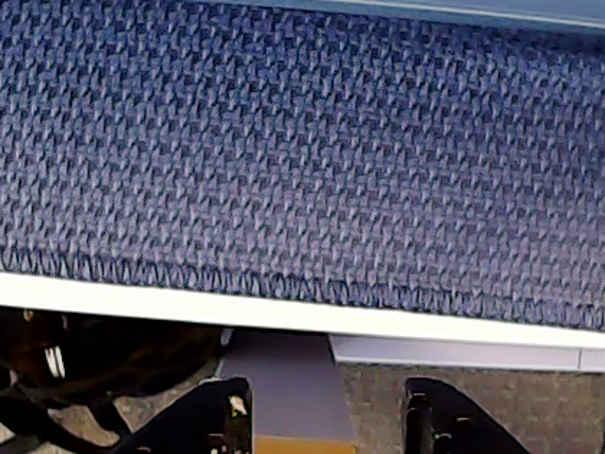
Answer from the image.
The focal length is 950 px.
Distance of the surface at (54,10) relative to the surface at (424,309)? 14.1 centimeters
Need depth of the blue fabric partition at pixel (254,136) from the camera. 27.7 centimeters
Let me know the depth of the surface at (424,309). 28.5 centimeters
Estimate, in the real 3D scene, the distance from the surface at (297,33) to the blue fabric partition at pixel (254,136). 3.2 centimeters
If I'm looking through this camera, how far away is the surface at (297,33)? 27.3 centimeters
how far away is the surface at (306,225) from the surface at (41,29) 9.7 centimeters
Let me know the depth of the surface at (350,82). 27.5 centimeters
